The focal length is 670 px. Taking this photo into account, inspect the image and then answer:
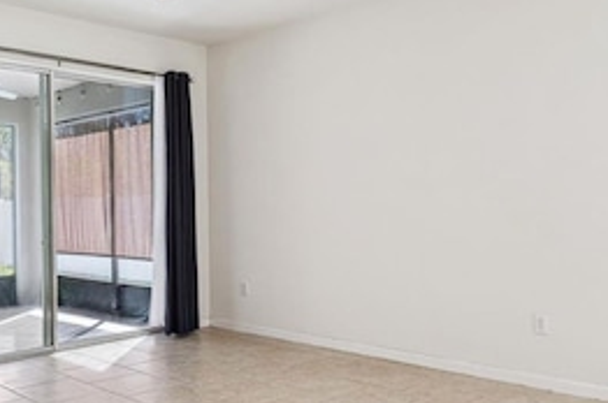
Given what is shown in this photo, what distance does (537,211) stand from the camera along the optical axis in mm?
4544

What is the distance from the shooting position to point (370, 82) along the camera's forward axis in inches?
212

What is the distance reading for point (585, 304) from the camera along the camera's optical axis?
4351mm

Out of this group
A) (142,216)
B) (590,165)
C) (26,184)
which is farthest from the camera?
(142,216)

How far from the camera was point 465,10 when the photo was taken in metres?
4.84

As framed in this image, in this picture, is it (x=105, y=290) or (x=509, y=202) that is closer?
(x=509, y=202)

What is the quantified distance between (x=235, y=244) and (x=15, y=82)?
2495 mm

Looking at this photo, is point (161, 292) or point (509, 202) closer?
point (509, 202)

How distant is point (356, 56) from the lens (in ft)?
17.9

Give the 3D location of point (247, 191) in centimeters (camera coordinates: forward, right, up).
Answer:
(628, -57, 10)

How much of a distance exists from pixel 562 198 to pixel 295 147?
89.2 inches

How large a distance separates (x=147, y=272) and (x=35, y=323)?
123 cm

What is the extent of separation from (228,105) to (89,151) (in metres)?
1.40

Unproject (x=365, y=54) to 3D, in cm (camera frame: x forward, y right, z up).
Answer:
(541, 45, 116)

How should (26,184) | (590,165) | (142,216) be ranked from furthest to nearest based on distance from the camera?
(142,216) > (26,184) > (590,165)

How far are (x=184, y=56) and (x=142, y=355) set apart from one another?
9.43 ft

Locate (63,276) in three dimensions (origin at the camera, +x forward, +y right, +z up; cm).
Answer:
(598, -226, -71)

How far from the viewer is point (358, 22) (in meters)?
5.45

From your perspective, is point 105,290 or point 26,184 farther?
point 105,290

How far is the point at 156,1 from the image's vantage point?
5.00m

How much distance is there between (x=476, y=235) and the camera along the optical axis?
4.81 meters

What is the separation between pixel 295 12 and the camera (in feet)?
18.3

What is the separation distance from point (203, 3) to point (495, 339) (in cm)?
323
